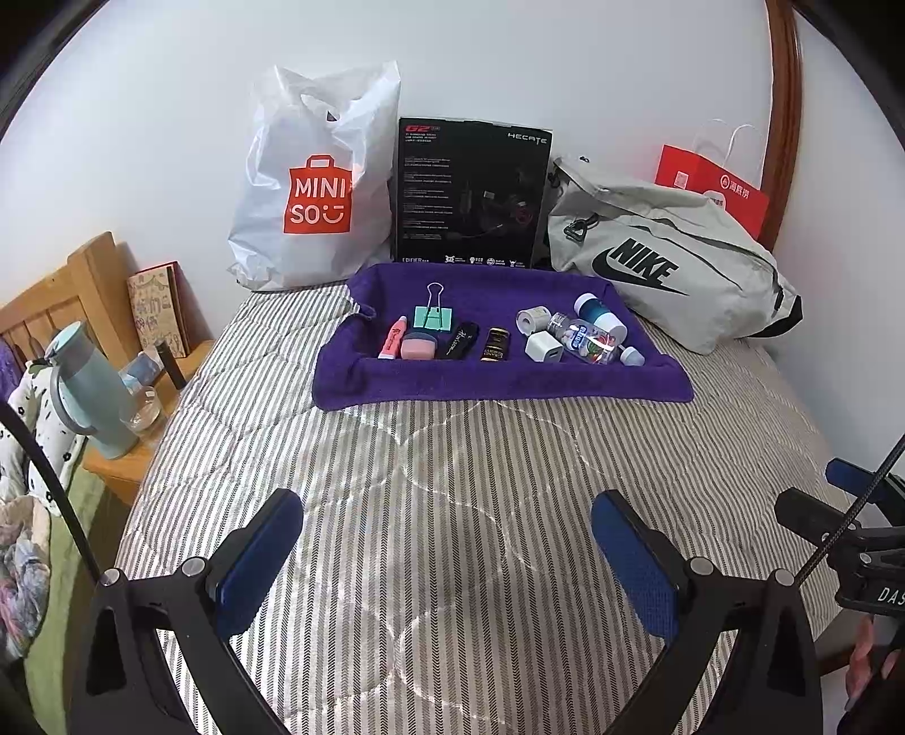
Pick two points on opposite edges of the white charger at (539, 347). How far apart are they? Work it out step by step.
Real size ≈ 3.9 cm
Endpoints: (525, 347), (563, 347)
Apparent size = 563 − 525 = 38 px
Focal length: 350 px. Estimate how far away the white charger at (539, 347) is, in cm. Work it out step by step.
Distance = focal length × real size / apparent size = 350 × 3.9 / 38 = 35.9 cm
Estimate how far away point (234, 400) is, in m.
0.302
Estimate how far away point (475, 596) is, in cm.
19.4
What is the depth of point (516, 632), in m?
0.176
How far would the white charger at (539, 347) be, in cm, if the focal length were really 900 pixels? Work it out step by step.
Distance = focal length × real size / apparent size = 900 × 3.9 / 38 = 92.4 cm
